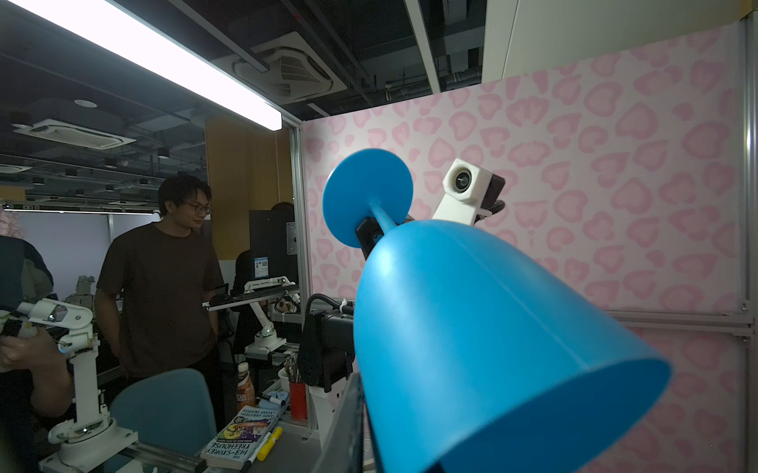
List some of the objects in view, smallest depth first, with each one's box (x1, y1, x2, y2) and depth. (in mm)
- fluorescent ceiling light: [9, 0, 282, 131], 379 mm
- orange bottle: [236, 362, 257, 410], 919 mm
- blue chair: [105, 369, 217, 473], 1178 mm

